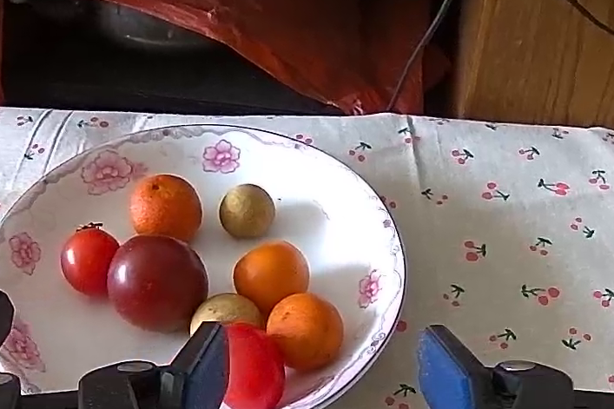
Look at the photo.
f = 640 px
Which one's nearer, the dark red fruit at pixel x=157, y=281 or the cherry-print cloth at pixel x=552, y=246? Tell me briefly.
Looks like the dark red fruit.
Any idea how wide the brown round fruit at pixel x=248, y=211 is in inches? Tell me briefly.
My estimate is 1 inch.
